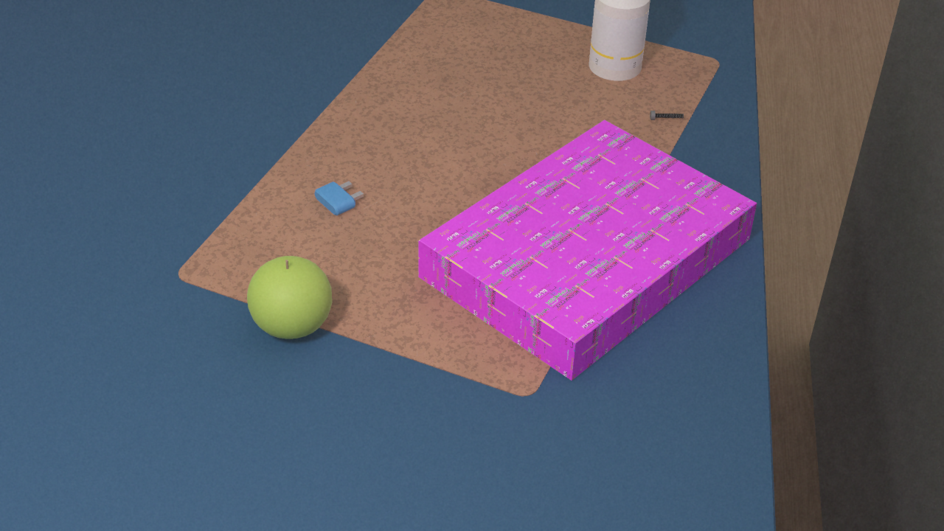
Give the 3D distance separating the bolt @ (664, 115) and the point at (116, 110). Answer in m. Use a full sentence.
A straight line from the bolt @ (664, 115) to the point at (116, 110) would be 0.66 m long.
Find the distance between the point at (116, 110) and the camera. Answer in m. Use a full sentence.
The z-distance from the camera to the point at (116, 110) is 1.68 m.
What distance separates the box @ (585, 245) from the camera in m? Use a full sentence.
The box @ (585, 245) has a depth from the camera of 1.43 m.
